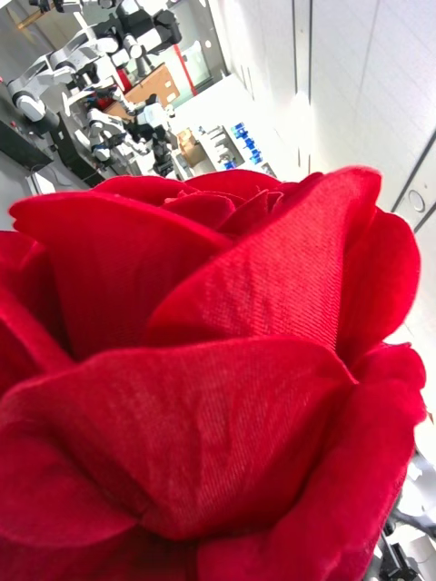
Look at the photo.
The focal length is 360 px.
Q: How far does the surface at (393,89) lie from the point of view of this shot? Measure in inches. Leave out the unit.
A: 117.4
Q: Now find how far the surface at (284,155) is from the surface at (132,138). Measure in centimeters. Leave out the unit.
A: 313.5
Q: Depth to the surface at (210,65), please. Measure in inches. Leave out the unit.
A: 256.2
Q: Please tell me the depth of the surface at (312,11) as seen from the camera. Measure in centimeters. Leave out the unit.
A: 350.6
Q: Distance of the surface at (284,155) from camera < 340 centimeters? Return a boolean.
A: False
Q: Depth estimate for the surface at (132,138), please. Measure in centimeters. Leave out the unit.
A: 369.3
